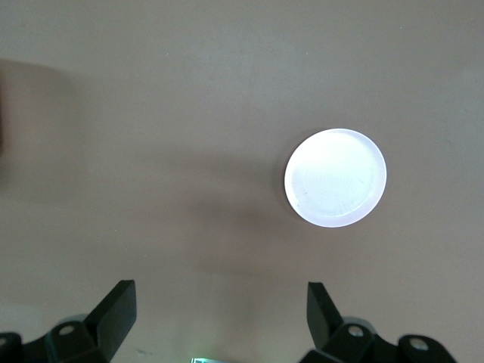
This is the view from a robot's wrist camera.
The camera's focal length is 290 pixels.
(1) Give the depth of the white plate relative to the camera. (in millimeters)
Solution: 545 mm
(2) need width of the white plate
(in millimeters)
Solution: 186 mm
